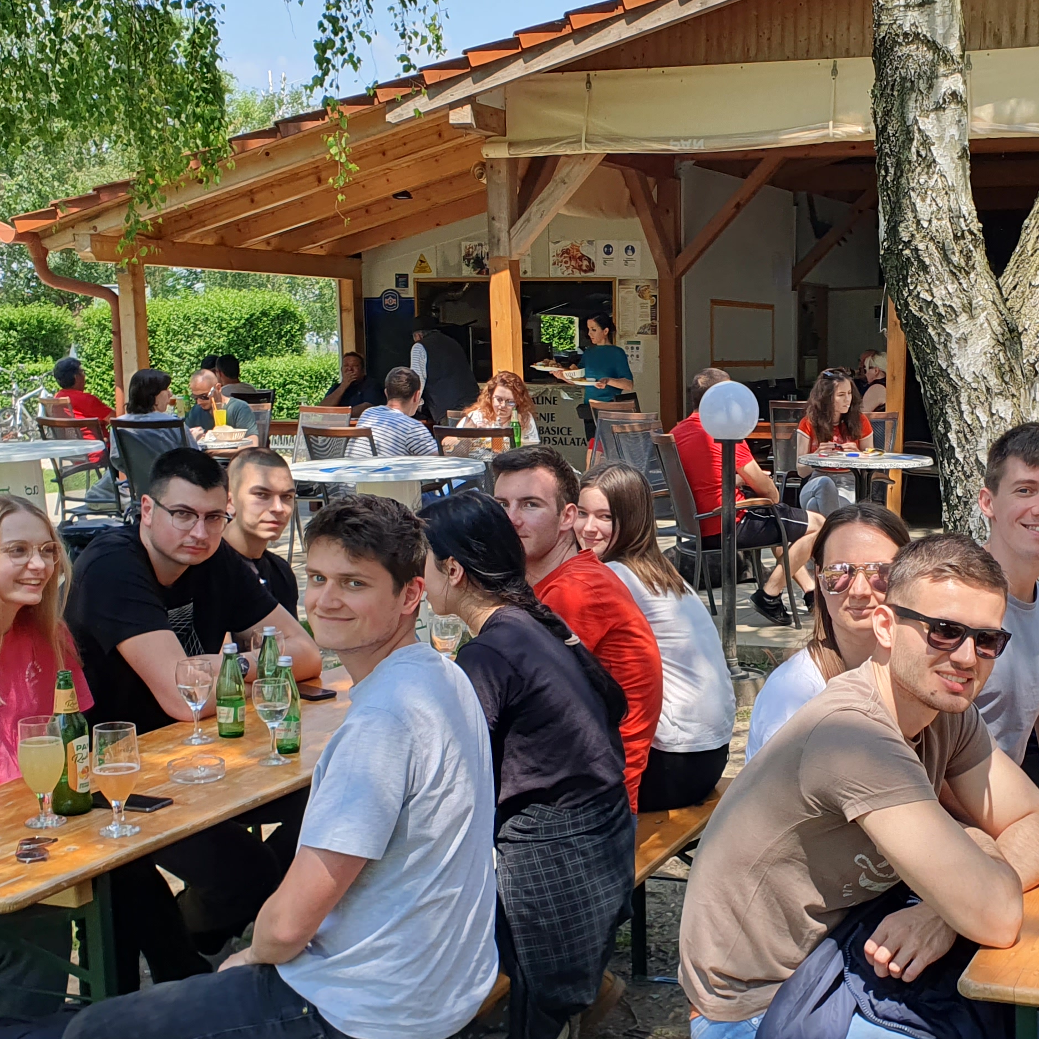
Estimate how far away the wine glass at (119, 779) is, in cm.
302.2
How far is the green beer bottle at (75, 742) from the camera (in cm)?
304.6
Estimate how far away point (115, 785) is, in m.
2.980
